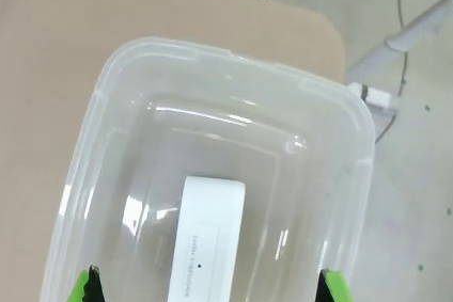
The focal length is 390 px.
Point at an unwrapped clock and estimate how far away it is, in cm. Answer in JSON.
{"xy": [204, 260], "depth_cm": 27.9}
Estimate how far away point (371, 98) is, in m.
1.241
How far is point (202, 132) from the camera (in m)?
0.367
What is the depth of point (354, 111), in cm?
27.5
